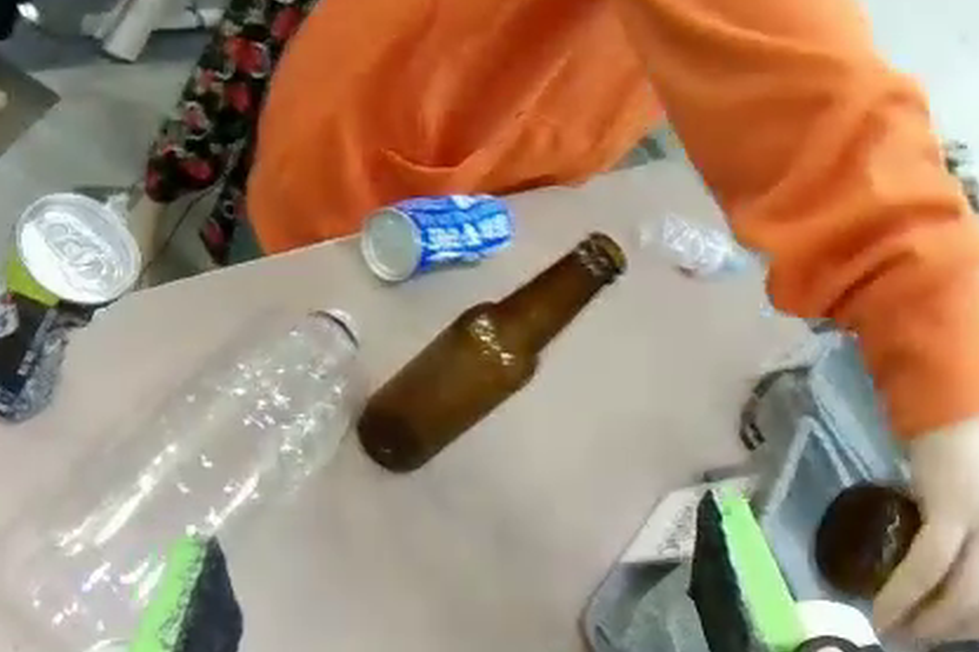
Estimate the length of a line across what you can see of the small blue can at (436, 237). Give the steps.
Physical size ≈ 4.9 cm
Edge pixels: (427, 199), (443, 263)
Size in the image = sqrt((443 - 427)^2 + (263 - 199)^2) = 66 px
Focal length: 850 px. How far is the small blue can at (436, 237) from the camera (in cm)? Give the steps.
Depth = focal length * physical size / size in the image = 850 * 4.9 / 66 = 63.1 cm
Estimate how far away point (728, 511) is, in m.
0.127
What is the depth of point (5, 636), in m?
0.312
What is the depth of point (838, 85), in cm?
35.2
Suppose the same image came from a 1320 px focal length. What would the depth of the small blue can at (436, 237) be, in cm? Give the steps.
Depth = focal length * physical size / size in the image = 1320 * 4.9 / 66 = 98.0 cm
